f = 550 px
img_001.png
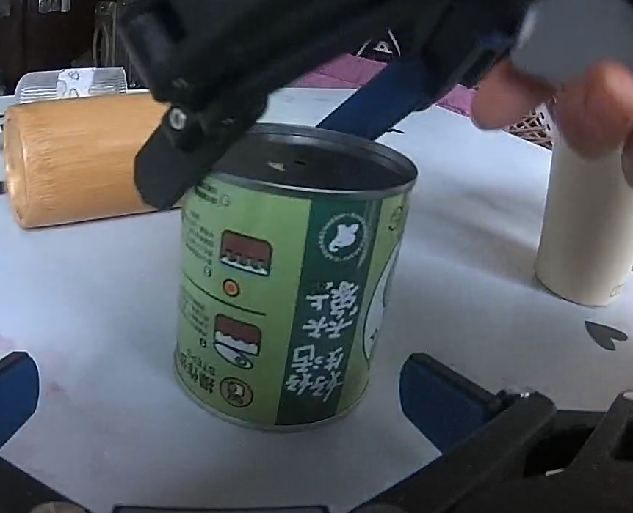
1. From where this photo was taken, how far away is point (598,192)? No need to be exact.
25 cm
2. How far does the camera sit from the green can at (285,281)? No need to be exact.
14 cm
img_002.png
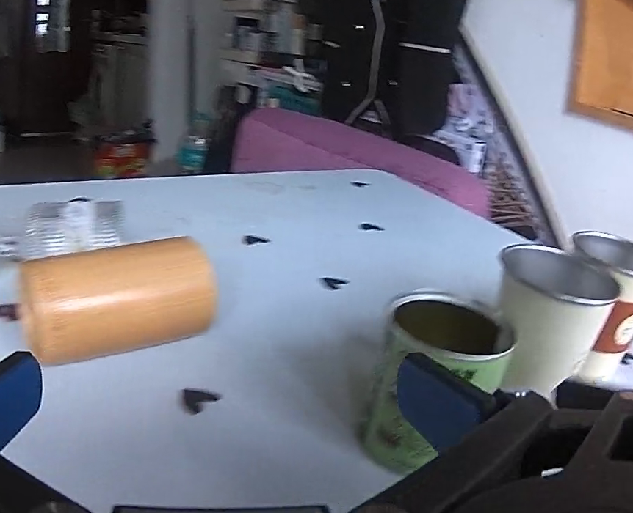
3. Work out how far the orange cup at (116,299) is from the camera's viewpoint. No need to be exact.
31 cm
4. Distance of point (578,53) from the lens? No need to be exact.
74 cm
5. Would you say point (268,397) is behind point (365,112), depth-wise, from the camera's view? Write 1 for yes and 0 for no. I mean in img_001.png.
0
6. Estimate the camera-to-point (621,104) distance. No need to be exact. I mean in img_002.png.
84 cm
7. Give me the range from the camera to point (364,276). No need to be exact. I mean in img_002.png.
52 cm
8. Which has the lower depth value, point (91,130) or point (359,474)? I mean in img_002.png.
Point (359,474)
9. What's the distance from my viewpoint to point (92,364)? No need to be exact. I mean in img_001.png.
18 cm
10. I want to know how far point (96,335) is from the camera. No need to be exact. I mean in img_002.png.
31 cm
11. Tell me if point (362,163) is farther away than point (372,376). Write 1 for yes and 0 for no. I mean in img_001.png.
0
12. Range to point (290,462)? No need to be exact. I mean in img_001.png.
16 cm
